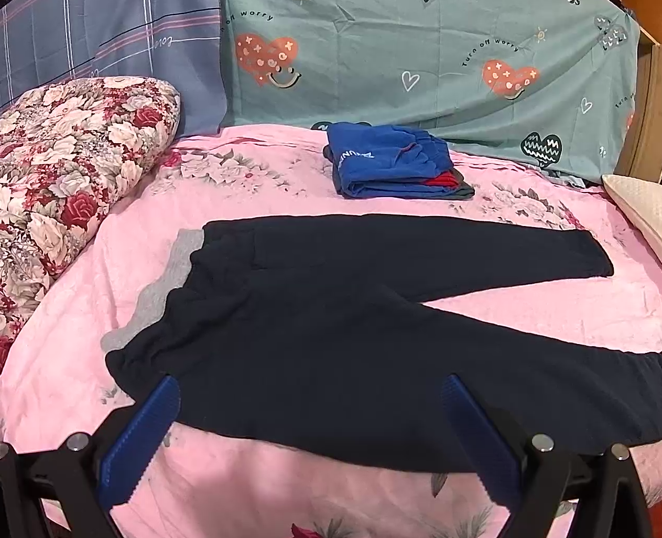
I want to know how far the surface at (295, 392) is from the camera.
approximately 0.224 meters
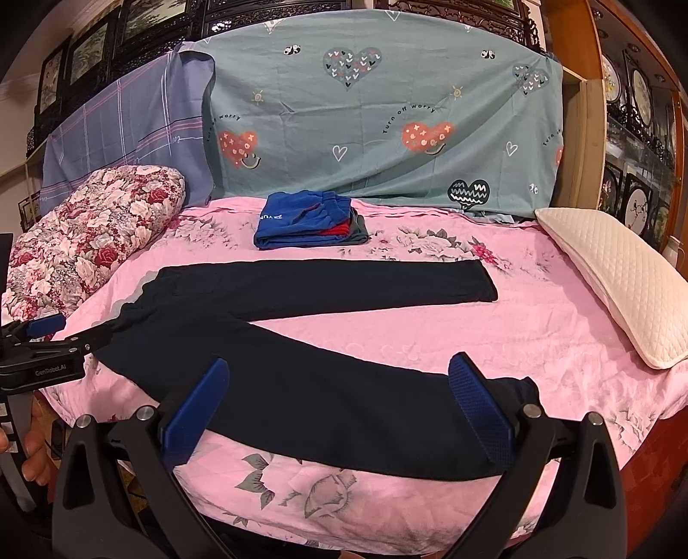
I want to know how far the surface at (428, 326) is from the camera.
approximately 0.374 meters
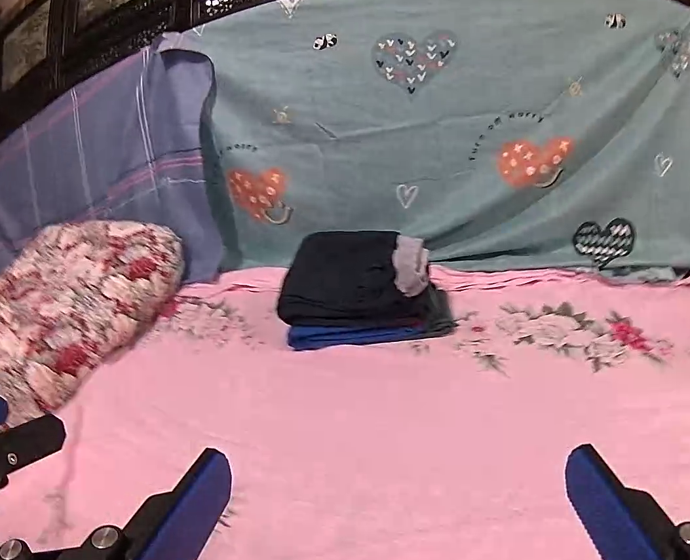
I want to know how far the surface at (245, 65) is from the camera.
approximately 0.792 meters
